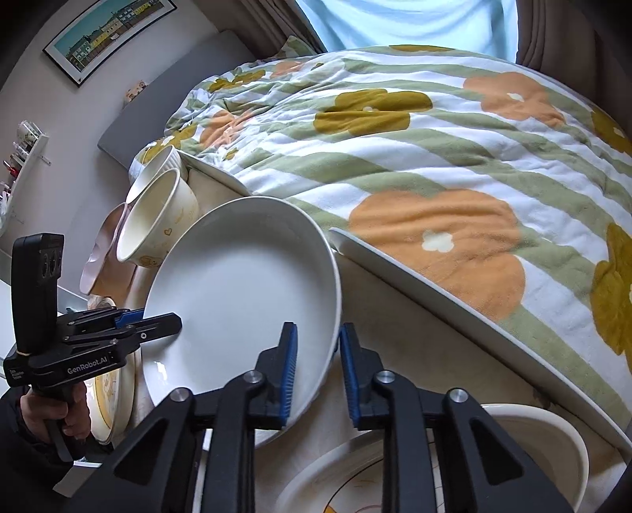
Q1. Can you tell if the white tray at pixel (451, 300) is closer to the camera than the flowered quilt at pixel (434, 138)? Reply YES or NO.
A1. YES

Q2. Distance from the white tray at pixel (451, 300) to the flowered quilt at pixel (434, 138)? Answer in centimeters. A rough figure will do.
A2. 41 cm

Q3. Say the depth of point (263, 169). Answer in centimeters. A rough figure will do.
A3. 52 cm

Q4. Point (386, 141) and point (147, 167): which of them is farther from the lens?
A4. Point (386, 141)

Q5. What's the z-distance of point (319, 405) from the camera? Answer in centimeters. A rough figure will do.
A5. 12 cm

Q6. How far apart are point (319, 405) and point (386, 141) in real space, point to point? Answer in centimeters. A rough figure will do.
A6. 44 cm

